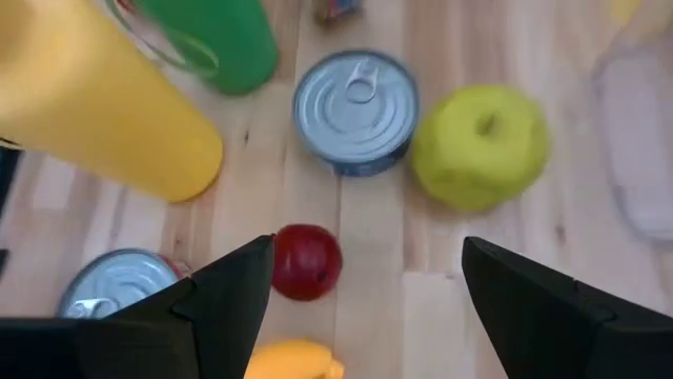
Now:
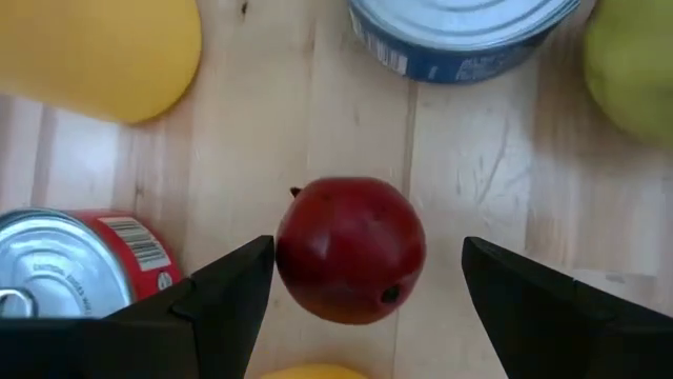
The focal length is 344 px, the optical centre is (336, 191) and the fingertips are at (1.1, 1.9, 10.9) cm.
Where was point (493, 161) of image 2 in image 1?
[383, 216]
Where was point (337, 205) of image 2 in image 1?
[295, 237]
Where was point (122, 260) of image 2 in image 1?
[176, 277]
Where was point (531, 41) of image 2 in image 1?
[391, 155]
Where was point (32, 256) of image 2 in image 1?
[119, 277]
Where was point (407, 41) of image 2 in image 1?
[331, 158]
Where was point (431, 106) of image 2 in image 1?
[349, 190]
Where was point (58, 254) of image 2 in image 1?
[136, 275]
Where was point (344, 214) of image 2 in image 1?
[299, 241]
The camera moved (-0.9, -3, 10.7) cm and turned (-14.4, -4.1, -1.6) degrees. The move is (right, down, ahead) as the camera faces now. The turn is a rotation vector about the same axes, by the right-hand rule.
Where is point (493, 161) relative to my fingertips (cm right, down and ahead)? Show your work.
Match in image 1: (383, 216)
Lens distortion: small
Without the rotation = (383, 216) rotated by (14.4, 4.1, 1.6) degrees = (410, 130)
Parallax in x = 410 − 493 = -83 px
Pixels from centre = 410 − 336 = 74 px
Depth = (focal length × move right − pixels from centre × move ahead) ÷ parallax = (344 × (-0.9) − 74 × 10.7) ÷ (-83) = (-309.6 − 791.8) ÷ (-83) = -1101.4 ÷ (-83) = 13.3 cm
Right of the camera = (x − centre x) × depth ÷ focal length = (493 − 336) × 13.3 ÷ 344 = 6.1 cm
Down from the camera = (y − centre y) × depth ÷ focal length = (161 − 191) × 13.3 ÷ 344 = -1.2 cm
From the fingertips = (right, down, depth) − fingertips = (6.1, -1.2, 13.3) − (1.1, 1.9, 10.9) = (5.0, -3.1, 2.4) cm
Would closing now pinch that exact spot? no
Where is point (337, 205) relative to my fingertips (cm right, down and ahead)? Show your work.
Match in image 1: (295, 237)
Lens distortion: small
Without the rotation = (295, 237) rotated by (14.4, 4.1, 1.6) degrees = (320, 149)
Parallax in y = 149 − 205 = -56 px
Pixels from centre = 149 − 191 = -42 px
Depth = (focal length × move down − pixels from centre × move ahead) ÷ parallax = (344 × (-3) − (-42) × 10.7) ÷ (-56) = (-1032 − (-449.4)) ÷ (-56) = -582.6 ÷ (-56) = 10.4 cm
Right of the camera = (x − centre x) × depth ÷ focal length = (337 − 336) × 10.4 ÷ 344 = 0.0 cm
Down from the camera = (y − centre y) × depth ÷ focal length = (205 − 191) × 10.4 ÷ 344 = 0.4 cm
From the fingertips = (right, down, depth) − fingertips = (0.0, 0.4, 10.4) − (1.1, 1.9, 10.9) = (-1.1, -1.5, -0.5) cm
Would closing now pinch that exact spot? maybe
